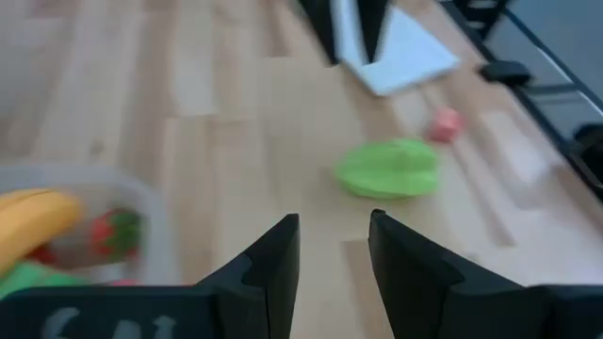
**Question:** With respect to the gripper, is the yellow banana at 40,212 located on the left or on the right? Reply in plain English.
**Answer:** With respect to the fingers, the yellow banana at 40,212 is located on the left.

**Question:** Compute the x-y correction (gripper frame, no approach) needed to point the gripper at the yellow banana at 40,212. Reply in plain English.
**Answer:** Aligning the claw with the yellow banana at 40,212 in the gripper's own frame takes 15.7 cm to the left and 2.3 cm down.

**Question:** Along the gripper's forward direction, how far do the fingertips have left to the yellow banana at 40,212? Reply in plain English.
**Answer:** In the gripper's forward direction, the gap from the tips to the yellow banana at 40,212 measures 5.3 cm.

